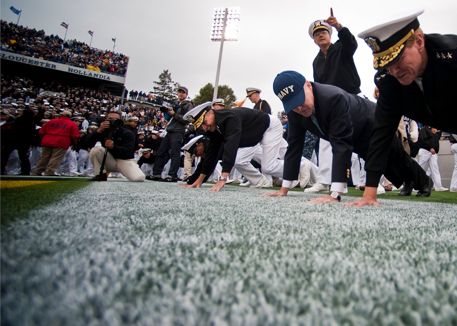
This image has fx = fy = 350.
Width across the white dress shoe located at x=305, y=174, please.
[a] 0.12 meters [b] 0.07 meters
[a]

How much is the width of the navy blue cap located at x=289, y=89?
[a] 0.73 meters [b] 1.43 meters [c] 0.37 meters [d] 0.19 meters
[d]

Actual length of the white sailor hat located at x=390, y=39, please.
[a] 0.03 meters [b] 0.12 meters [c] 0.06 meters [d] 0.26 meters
[d]

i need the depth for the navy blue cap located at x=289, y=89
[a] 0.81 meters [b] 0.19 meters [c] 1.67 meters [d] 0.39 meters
[c]

